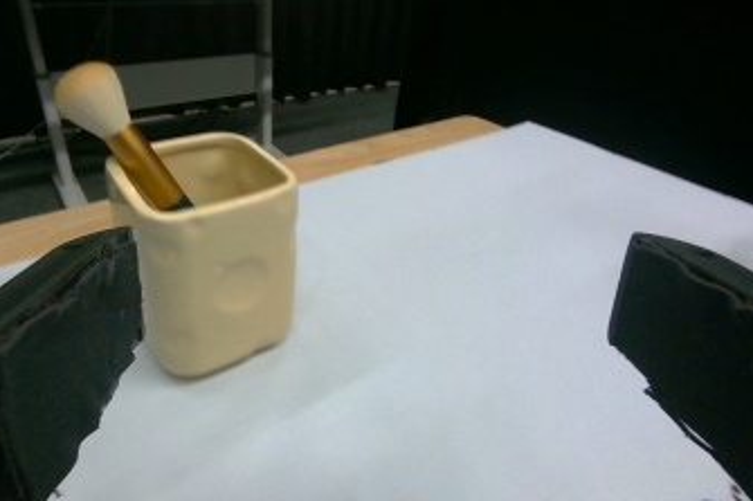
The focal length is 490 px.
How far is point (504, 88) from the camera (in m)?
1.46
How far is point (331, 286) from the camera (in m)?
0.36
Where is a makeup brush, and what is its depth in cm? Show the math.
Position in the image: (115, 131)
Edges: (74, 67), (147, 198)
Apparent size = sqrt((147 - 74)^2 + (198 - 67)^2) = 150 px
Actual size: about 7.1 cm
Distance = focal length * actual size / apparent size = 490 * 7.1 / 150 = 23.2 cm
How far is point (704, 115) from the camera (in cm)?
96.8
